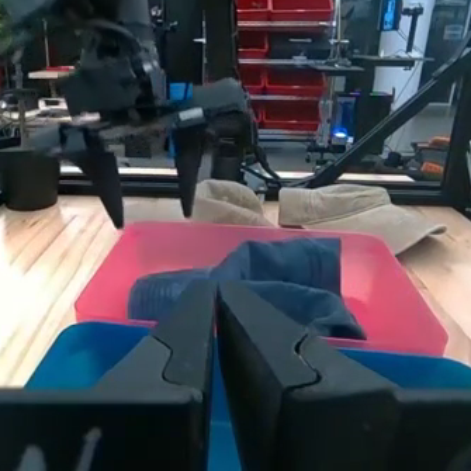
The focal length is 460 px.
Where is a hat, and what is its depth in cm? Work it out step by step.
Pixel: (349, 208)
Endpoints: (280, 193), (436, 233)
Span in pixels = √((436 - 280)² + (233 - 193)²) = 161 px
Physical span ≈ 20.5 cm
Depth = focal length · physical span / span in pixels = 460 · 20.5 / 161 = 58.6 cm
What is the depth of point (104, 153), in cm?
38.9
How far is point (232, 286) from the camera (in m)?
0.099
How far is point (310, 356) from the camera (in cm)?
6.7
